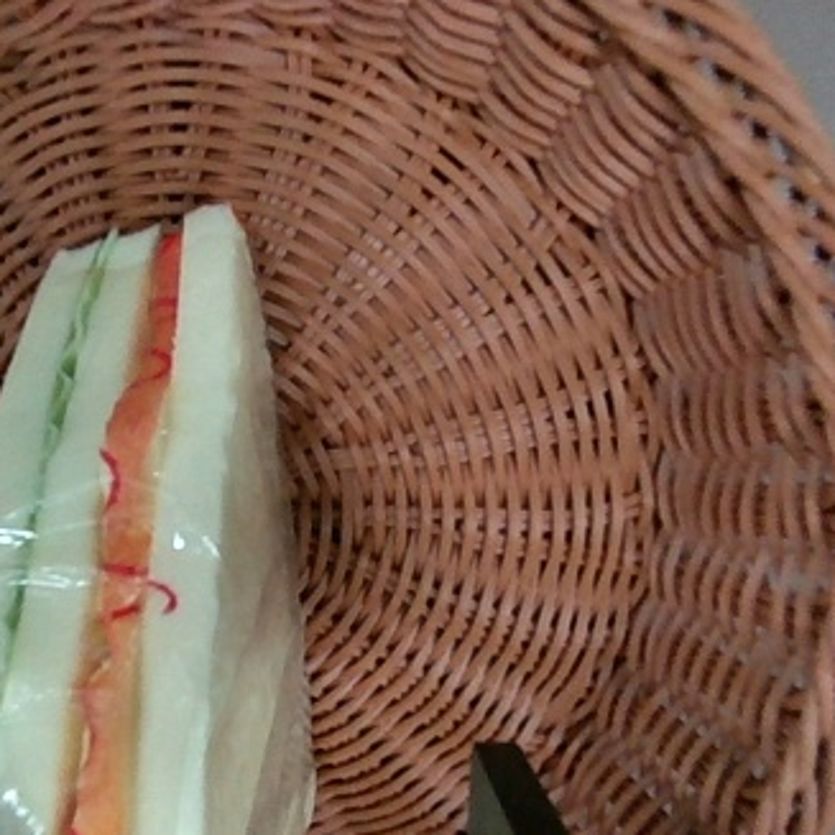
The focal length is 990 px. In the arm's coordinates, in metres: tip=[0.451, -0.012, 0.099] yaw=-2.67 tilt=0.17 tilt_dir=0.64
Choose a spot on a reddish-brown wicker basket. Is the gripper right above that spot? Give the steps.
Reddish-brown wicker basket: pixel (557, 320)
Spot straight below the gripper: (234, 751)
Gap right in the image ≈ 0.056 m
Gap up in the image ≈ 0.065 m
Image right, in the arm's axes = (cos(yaw), sin(yaw)) = (cos(-2.67), sin(-2.67)) = (-0.891, -0.454)
Image up, in the arm's axes = (-sin(yaw), cos(yaw)) = (0.454, -0.891)
Move = gap right * image right + gap up * image up = 0.056 * (-0.891, -0.454) + 0.065 * (0.454, -0.891) = (-0.020, -0.083) m
New position = tip + move = (0.451, -0.012) + (-0.020, -0.083) = (0.431, -0.095) m
Length of the move = sqrt((-0.020)^2 + (-0.083)^2) = 0.085 m
Lined up (within 0.02 m)? 0.085 >= 0.02, so no
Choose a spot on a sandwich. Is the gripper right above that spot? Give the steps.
Sandwich: pixel (126, 652)
Spot straight below the gripper: (234, 751)
Gap right in the image ≈ -0.016 m
Gap up in the image ≈ 0.018 m
Image right, in the arm's axes = (cos(yaw), sin(yaw)) = (cos(-2.67), sin(-2.67)) = (-0.891, -0.454)
Image up, in the arm's axes = (-sin(yaw), cos(yaw)) = (0.454, -0.891)
Move = gap right * image right + gap up * image up = -0.016 * (-0.891, -0.454) + 0.018 * (0.454, -0.891) = (0.022, -0.009) m
New position = tip + move = (0.451, -0.012) + (0.022, -0.009) = (0.473, -0.021) m
Length of the move = sqrt(0.022^2 + (-0.009)^2) = 0.024 m
Lined up (within 0.02 m)? 0.024 >= 0.02, so no
